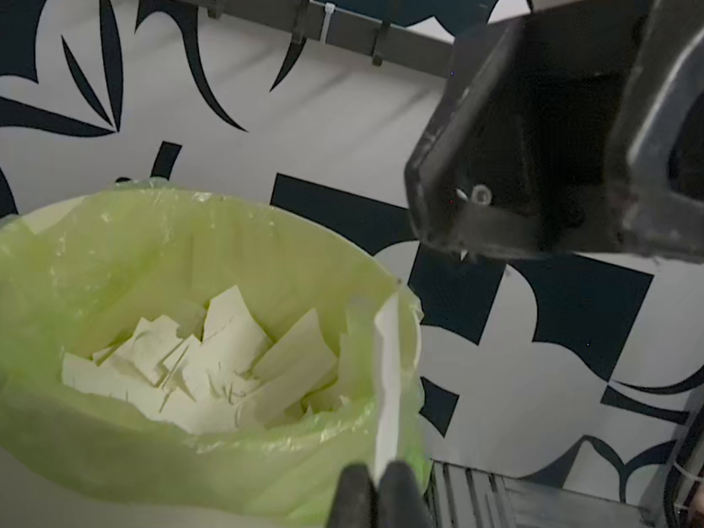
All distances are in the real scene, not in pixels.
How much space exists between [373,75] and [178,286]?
0.262 metres

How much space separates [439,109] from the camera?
0.154 meters

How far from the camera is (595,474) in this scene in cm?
73.0

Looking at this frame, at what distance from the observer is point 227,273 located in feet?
1.605

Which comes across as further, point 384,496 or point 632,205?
point 632,205

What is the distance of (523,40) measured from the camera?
15.6 cm

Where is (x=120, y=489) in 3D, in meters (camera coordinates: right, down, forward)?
(-0.096, 0.086, 0.255)

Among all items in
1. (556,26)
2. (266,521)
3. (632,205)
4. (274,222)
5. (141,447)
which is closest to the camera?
(632,205)

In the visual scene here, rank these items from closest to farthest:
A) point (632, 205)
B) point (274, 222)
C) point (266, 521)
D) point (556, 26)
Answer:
1. point (632, 205)
2. point (556, 26)
3. point (266, 521)
4. point (274, 222)

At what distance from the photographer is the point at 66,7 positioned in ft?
1.727

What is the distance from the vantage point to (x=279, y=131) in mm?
571

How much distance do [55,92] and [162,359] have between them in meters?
0.299

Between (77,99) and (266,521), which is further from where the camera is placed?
(77,99)

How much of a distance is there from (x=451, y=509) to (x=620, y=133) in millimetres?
628

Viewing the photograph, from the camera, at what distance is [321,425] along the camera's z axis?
0.274 m

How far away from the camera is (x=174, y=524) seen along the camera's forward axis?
0.269 metres

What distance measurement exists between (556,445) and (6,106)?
0.709 meters

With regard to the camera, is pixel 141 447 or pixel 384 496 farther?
pixel 141 447

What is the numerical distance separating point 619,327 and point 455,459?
244mm

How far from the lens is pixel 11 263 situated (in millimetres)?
332

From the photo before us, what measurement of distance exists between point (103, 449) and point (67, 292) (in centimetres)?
16.9

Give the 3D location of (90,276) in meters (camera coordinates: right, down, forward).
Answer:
(-0.181, 0.005, 0.404)

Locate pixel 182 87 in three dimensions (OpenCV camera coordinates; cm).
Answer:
(-16.9, -16.9, 55.5)
